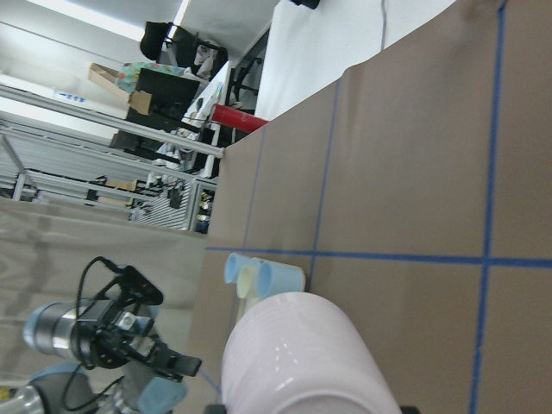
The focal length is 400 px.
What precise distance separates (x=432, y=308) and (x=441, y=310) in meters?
0.015

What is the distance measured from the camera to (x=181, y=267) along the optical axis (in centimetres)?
205.3

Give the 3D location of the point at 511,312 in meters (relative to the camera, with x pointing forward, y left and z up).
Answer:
(0.449, -0.265, -0.121)

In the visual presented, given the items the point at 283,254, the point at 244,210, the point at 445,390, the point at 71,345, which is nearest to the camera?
the point at 445,390

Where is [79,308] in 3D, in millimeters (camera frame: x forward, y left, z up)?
(582, 288, -150)

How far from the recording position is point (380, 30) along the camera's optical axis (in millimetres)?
985

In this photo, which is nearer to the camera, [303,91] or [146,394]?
[146,394]

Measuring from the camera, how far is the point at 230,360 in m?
0.151

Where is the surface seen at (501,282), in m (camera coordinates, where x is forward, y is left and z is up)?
(0.467, -0.263, -0.090)

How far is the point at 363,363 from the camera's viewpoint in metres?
0.139

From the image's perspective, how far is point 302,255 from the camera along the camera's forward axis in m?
0.888

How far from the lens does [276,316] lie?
0.158 meters

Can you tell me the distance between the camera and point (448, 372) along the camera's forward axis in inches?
19.87

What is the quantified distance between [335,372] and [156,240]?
1.976m

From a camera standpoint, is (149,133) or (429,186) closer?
(429,186)

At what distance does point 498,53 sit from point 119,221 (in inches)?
70.55

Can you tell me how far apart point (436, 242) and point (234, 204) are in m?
0.889

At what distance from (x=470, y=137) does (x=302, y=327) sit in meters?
0.495

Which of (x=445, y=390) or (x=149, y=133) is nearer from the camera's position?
(x=445, y=390)

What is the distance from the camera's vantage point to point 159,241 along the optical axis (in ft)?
6.577

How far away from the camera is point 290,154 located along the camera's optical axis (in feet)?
3.457

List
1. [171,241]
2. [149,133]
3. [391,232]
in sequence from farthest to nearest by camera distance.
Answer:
[171,241], [149,133], [391,232]

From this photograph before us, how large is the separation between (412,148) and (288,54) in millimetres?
984
